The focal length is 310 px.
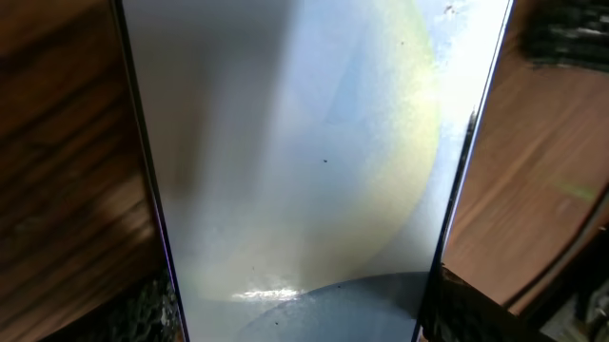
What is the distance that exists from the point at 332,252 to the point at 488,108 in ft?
0.350

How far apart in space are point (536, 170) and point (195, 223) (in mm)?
198

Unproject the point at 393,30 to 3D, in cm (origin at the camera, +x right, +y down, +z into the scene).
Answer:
(1.7, -2.8, 6.0)

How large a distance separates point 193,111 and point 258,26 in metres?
0.022

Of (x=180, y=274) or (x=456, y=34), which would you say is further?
(x=180, y=274)

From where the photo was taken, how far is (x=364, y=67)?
6.3 cm

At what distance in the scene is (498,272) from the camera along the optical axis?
0.221 m

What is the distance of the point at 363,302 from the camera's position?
0.088 meters

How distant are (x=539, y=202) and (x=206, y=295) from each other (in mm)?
220

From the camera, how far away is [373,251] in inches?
3.18

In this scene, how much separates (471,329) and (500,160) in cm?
11.9

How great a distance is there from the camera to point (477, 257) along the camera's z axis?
0.195 meters

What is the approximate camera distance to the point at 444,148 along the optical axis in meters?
0.071

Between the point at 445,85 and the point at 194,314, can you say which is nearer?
the point at 445,85

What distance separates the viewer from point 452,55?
6.2 cm

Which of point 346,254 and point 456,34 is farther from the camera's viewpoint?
point 346,254

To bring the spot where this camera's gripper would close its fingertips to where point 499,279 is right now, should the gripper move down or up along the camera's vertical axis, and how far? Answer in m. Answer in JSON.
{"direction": "down", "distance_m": 0.047}

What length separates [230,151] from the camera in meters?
0.069

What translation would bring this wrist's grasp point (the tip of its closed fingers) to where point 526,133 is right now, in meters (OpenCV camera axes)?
(0.118, -0.054, 0.066)

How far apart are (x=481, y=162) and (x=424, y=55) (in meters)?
0.112

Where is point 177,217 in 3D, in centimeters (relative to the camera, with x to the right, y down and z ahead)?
(-3.1, 1.1, 7.5)

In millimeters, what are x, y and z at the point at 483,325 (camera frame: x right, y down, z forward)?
(37, 32, 64)

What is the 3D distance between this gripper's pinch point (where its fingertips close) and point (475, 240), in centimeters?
13.7

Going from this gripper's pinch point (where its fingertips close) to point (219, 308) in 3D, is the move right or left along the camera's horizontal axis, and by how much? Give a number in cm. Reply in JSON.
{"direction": "left", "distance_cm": 2.4}

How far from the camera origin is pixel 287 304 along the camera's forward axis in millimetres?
88
